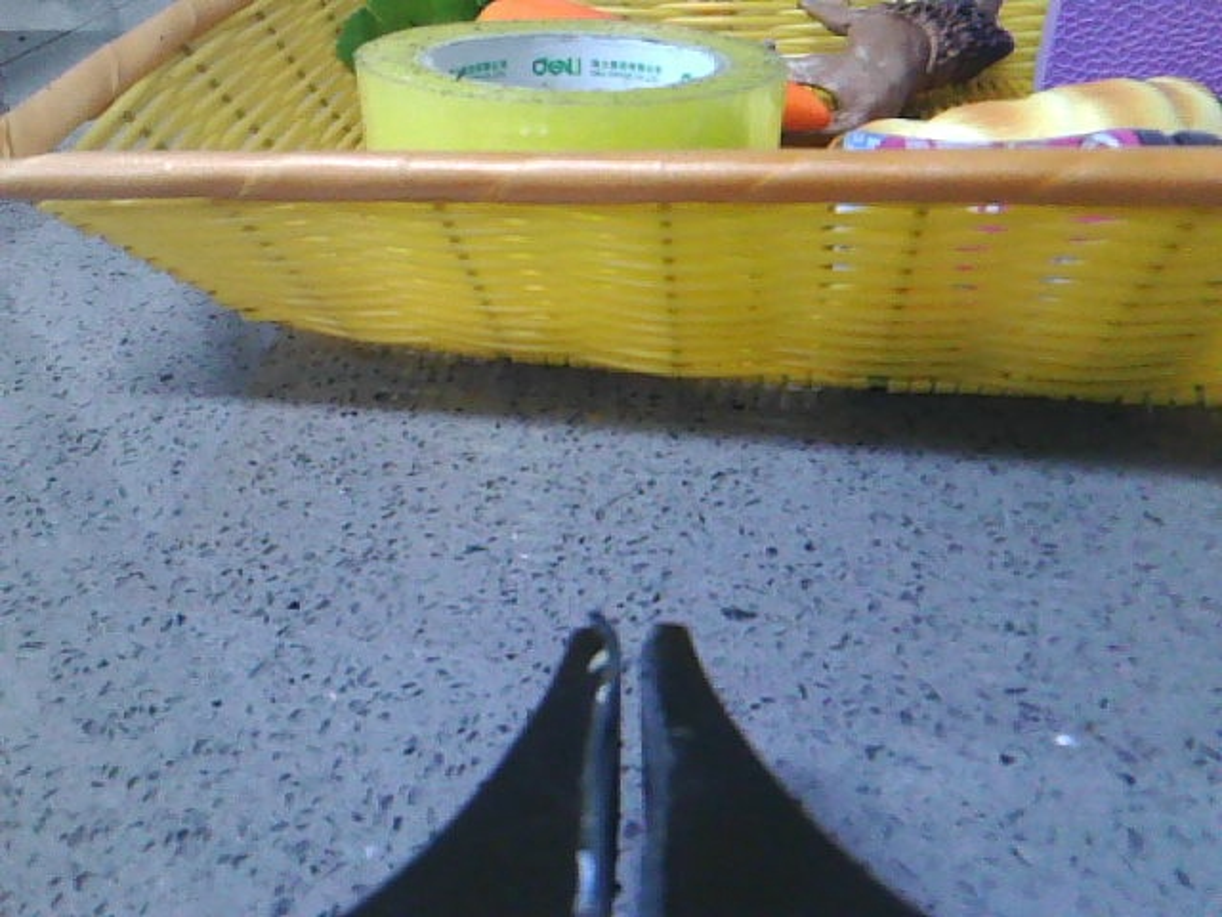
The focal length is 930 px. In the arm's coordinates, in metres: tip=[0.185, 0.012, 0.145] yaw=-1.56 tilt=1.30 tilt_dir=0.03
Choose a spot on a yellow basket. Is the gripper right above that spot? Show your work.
Yellow basket: pixel (1016, 272)
Going straight down, the gripper lands at: (644, 858)
Offset right in the image ≈ 0.075 m
Offset up in the image ≈ 0.080 m
Image right, in the arm's axes = (cos(yaw), sin(yaw)) = (cos(-1.56), sin(-1.56)) = (0.011, -1.000)
Image up, in the arm's axes = (-sin(yaw), cos(yaw)) = (1.000, 0.011)
Move = offset right × image right + offset up × image up = 0.075 × (0.011, -1.000) + 0.080 × (1.000, 0.011) = (0.081, -0.074) m
New position = tip + move = (0.185, 0.012) + (0.081, -0.074) = (0.266, -0.062) m
Length of the move = √(0.081² + (-0.074)²) = 0.110 m
Lined up (within 0.02 m)? 0.110 ≥ 0.02, so no
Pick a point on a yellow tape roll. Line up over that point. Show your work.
Yellow tape roll: pixel (655, 94)
Going straight down, the gripper lands at: (644, 858)
Offset right in the image ≈ 0.013 m
Offset up in the image ≈ 0.140 m
Image right, in the arm's axes = (cos(yaw), sin(yaw)) = (cos(-1.56), sin(-1.56)) = (0.011, -1.000)
Image up, in the arm's axes = (-sin(yaw), cos(yaw)) = (1.000, 0.011)
Move = offset right × image right + offset up × image up = 0.013 × (0.011, -1.000) + 0.140 × (1.000, 0.011) = (0.140, -0.011) m
New position = tip + move = (0.185, 0.012) + (0.140, -0.011) = (0.325, 0.001) m
Length of the move = √(0.140² + (-0.011)²) = 0.140 m
Lined up before moving (within 0.02 m)? 0.140 ≥ 0.02, so no
